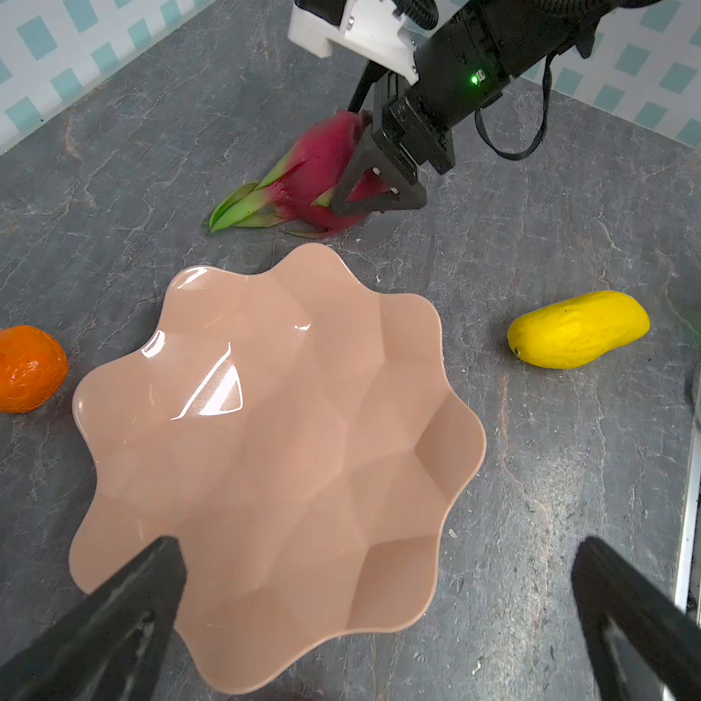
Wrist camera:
Can I get the width of the yellow fruit at pixel (570, 332) (cm)?
5.0
Let me know the length of the yellow fruit at pixel (570, 332). Use cm.
11.8
How long would a straight line from the fruit bowl at pixel (285, 439) to the yellow fruit at pixel (570, 332) be (cm)?
23.9
